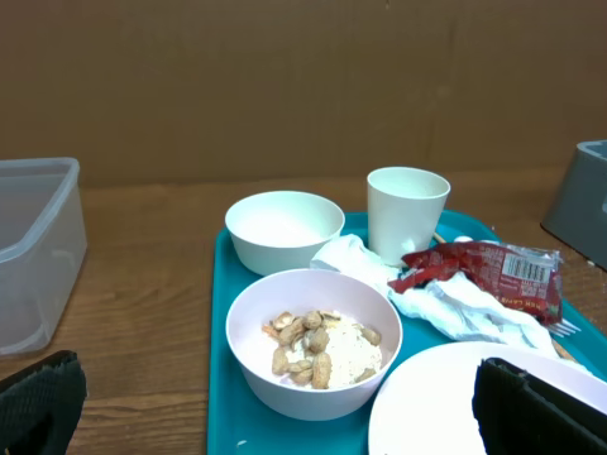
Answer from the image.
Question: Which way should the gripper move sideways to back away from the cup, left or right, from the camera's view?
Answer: Left

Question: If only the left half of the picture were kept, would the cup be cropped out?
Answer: Yes

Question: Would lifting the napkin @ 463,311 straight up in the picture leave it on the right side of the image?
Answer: Yes

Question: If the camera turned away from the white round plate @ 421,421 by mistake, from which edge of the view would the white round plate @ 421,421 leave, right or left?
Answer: Right

